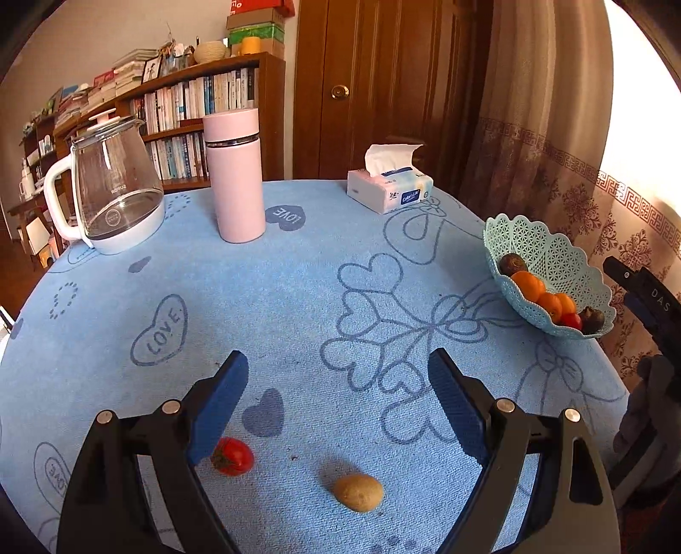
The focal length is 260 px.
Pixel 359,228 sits 35 centimeters from the camera.
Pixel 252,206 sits 30 centimeters from the camera.
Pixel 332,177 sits 116 centimeters from the camera.
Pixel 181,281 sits 25 centimeters from the camera.
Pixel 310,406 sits 17 centimeters from the camera.
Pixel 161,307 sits 22 centimeters from the camera.
